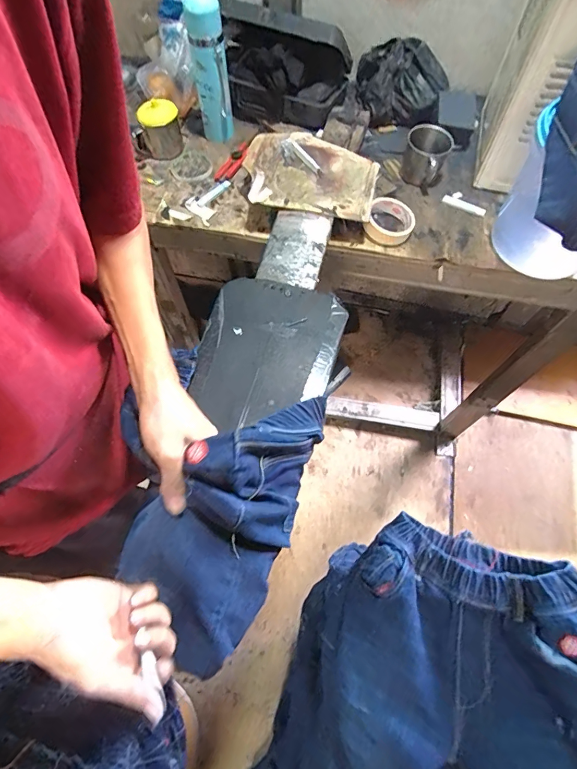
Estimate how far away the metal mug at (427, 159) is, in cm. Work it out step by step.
Edge pixels: (435, 124), (420, 188)
True span parallel to the image plane: about 12.4 cm
Span in the image = sqrt((435 - 420)^2 + (188 - 124)^2) = 66 px
Focal length: about 400 px
Depth = focal length * true span / span in the image = 400 * 12.4 / 66 = 75.2 cm
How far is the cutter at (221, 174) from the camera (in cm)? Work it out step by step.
Edge pixels: (248, 145), (200, 208)
True span parallel to the image plane: about 15.5 cm
Span in the image = sqrt((248 - 200)^2 + (208 - 145)^2) = 79 px
Depth = focal length * true span / span in the image = 400 * 15.5 / 79 = 78.5 cm
